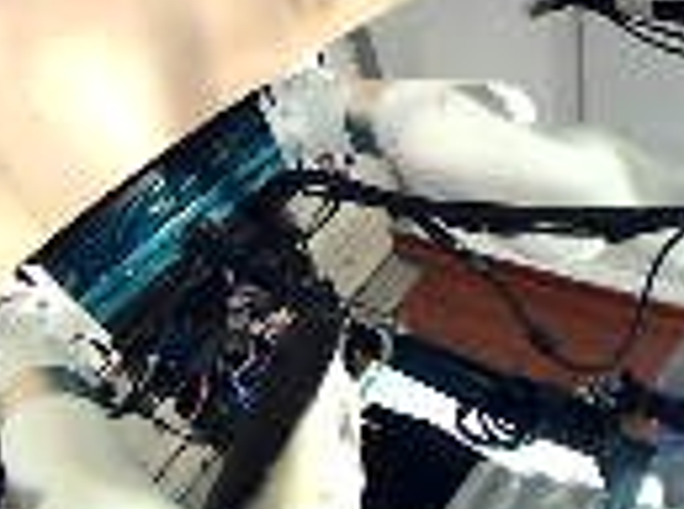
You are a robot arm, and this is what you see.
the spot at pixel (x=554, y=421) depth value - 59.7 cm
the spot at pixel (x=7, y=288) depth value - 33.2 cm
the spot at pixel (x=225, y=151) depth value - 48.1 cm
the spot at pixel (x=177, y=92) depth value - 36.9 cm
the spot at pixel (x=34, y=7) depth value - 24.4 cm
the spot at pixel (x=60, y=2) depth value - 25.8 cm
